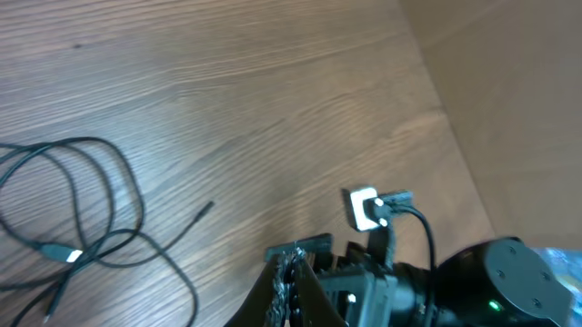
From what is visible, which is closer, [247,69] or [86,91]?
[86,91]

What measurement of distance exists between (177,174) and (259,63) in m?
0.24

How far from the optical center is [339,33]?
627mm

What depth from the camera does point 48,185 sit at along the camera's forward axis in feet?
1.06

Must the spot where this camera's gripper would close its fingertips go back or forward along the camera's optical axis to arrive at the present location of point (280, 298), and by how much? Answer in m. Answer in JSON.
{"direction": "back", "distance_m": 0.027}

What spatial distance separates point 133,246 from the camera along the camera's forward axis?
0.36 metres

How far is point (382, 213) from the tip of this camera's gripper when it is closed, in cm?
19.0

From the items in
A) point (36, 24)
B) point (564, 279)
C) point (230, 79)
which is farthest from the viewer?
point (564, 279)

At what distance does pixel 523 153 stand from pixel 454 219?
0.23 meters

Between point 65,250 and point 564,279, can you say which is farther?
point 564,279

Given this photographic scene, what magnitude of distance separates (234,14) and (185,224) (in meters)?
0.35

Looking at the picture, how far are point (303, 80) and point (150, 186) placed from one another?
0.32 m

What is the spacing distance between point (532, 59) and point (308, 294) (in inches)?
31.42

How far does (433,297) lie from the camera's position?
265 millimetres

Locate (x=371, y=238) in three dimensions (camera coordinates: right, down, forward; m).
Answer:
(0.078, 0.073, 0.291)

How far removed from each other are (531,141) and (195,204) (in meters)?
0.76

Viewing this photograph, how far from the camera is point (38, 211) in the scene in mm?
316

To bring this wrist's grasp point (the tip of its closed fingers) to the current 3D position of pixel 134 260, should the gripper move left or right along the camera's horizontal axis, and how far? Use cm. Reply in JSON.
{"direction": "left", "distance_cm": 19.1}

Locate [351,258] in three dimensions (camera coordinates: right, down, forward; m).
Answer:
(0.057, 0.090, 0.281)

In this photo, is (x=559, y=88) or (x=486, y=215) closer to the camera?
(x=559, y=88)

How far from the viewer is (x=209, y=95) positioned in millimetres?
444

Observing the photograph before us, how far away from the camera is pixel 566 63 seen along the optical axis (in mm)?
589

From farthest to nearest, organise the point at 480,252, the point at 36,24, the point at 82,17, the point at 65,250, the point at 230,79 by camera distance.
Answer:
the point at 230,79, the point at 82,17, the point at 36,24, the point at 65,250, the point at 480,252

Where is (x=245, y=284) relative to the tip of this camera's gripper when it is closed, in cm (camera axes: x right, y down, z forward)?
(-6.6, 14.0, 32.9)

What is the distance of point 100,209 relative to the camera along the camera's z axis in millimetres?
346

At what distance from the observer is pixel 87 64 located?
365mm

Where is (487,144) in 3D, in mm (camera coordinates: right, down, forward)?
(507, -50, 758)
